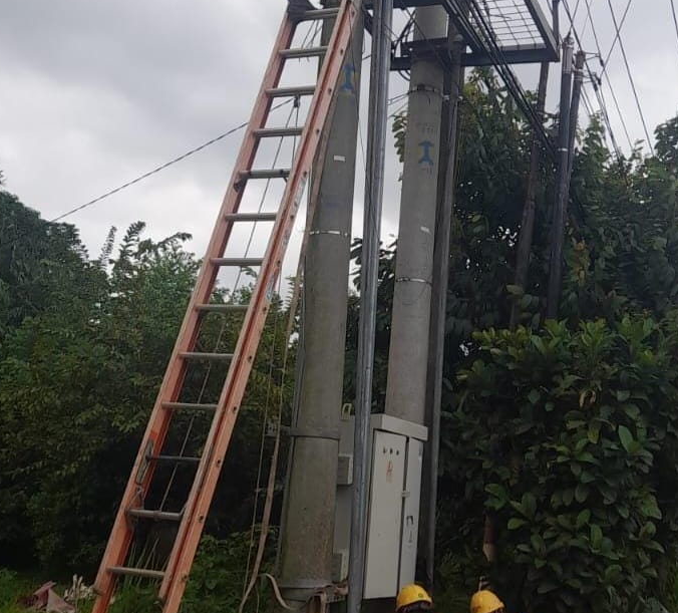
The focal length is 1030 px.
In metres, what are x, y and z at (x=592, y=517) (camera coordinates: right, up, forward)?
(1.85, -1.54, 7.59)

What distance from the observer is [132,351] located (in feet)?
35.4

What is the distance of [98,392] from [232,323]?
5.27 feet

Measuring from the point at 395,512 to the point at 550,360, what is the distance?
1762 millimetres

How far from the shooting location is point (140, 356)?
34.9ft

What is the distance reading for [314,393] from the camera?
6.64m

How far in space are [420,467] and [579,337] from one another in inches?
62.7

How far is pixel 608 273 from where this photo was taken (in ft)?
32.4

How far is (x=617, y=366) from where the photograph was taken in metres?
7.91

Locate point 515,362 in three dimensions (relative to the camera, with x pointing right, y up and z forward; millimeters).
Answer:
(1397, -444, 8212)

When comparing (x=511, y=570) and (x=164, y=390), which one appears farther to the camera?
(x=511, y=570)

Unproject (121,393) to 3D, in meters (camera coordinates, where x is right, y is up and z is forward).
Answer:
(-2.21, -0.88, 10.57)

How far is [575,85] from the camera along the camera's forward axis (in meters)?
9.79

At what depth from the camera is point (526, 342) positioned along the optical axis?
8.25 m

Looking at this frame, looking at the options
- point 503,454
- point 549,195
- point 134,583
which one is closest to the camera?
point 134,583

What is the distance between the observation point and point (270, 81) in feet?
21.1

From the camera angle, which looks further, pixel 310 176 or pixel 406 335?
pixel 406 335

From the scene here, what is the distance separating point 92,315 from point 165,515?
7411mm

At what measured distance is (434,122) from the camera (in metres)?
8.37

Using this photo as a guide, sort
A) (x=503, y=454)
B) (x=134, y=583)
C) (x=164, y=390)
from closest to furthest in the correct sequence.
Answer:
(x=164, y=390)
(x=134, y=583)
(x=503, y=454)

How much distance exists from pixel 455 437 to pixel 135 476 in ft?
12.6

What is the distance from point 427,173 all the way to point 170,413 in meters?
3.39

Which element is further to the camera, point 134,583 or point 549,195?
point 549,195
